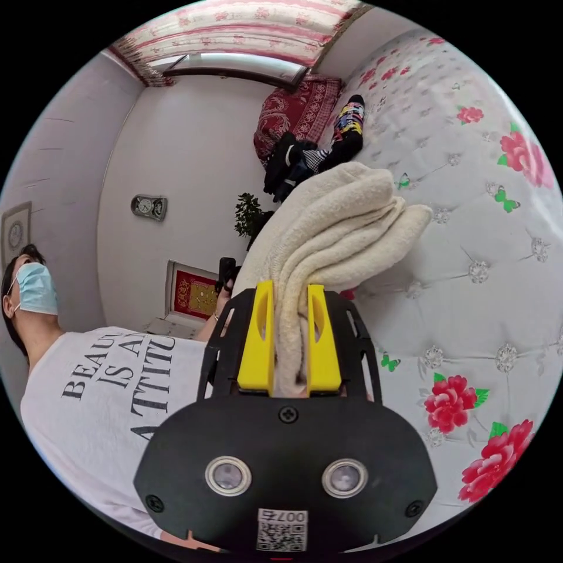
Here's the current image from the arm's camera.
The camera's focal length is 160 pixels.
From the camera's viewpoint, the closer of pixel (409, 177) and pixel (184, 321) is pixel (409, 177).
The depth of pixel (320, 426) is 4 centimeters.
The photo places pixel (429, 319) at a depth of 20 centimeters.
From the lens, pixel (409, 190) is about 28 centimeters away.
The straight-line distance between pixel (186, 155) and pixel (320, 426) is 241 centimeters.
Along the camera's viewing axis, pixel (186, 155) is 139 centimeters out.
